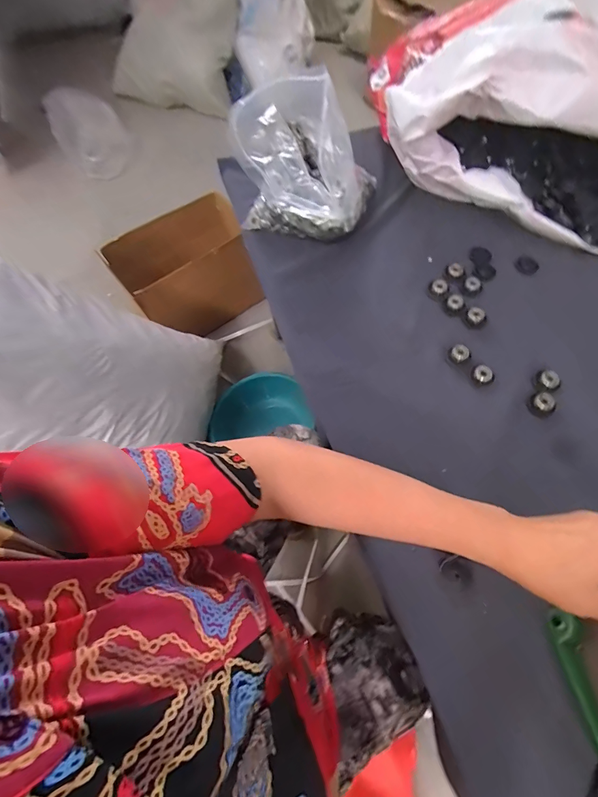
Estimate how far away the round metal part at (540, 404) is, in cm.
44.5
